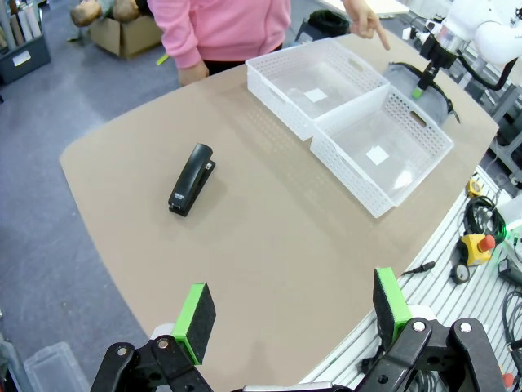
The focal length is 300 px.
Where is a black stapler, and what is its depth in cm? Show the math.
Pixel: (198, 167)
Endpoints: (174, 212), (209, 148)
Size in pixels = √((209 - 174)² + (212 - 148)²) = 73 px
Actual size ≈ 11.9 cm
Distance from the camera = focal length · actual size / size in pixels = 300 · 11.9 / 73 = 48.9 cm
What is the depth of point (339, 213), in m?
0.527
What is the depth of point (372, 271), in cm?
48.1
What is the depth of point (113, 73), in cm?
193.7
